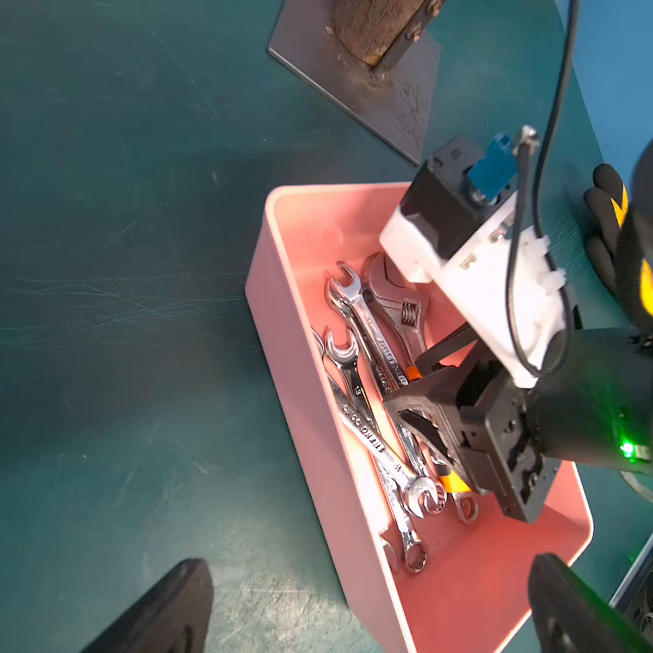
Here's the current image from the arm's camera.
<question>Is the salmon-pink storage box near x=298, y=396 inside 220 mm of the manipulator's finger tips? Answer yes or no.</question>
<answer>Yes</answer>
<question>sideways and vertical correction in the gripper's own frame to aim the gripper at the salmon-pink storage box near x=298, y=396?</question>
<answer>40 mm to the left, 24 mm down</answer>
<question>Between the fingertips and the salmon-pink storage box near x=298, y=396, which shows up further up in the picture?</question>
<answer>The salmon-pink storage box near x=298, y=396</answer>
